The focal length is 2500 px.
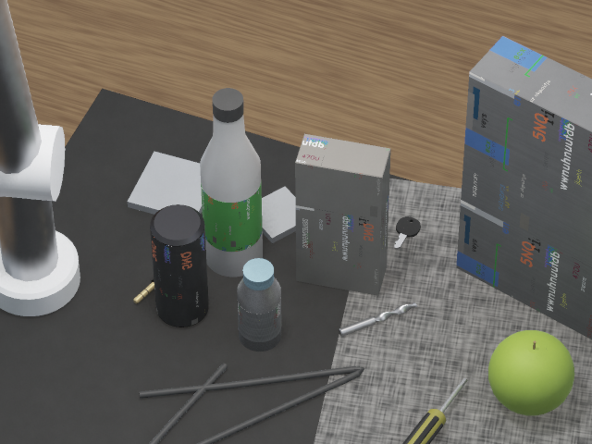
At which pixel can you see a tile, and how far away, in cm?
[278, 215], 259.4 cm

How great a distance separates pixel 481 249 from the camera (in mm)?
2509

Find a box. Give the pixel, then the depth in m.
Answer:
(341, 214), 2.451 m

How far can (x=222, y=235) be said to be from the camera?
250.4 centimetres

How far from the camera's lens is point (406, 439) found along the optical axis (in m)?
2.393

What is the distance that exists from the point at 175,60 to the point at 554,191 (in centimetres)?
162.0

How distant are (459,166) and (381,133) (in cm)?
13.4

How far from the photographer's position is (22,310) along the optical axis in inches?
98.72

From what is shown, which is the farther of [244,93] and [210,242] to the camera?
[244,93]

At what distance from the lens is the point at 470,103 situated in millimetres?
2369

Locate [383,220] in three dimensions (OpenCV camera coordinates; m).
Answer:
(0.086, -0.001, 2.463)

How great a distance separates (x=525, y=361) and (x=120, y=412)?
39.8cm

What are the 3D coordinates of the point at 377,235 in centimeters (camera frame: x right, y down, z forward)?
(8.1, 1.3, 246.2)

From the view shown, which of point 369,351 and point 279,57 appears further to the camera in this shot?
point 279,57

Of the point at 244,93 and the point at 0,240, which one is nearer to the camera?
the point at 0,240

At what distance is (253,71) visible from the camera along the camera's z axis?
3906 mm

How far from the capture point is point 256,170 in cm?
245.6

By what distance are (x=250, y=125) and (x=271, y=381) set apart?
1.408 meters

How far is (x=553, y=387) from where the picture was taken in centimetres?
238.5
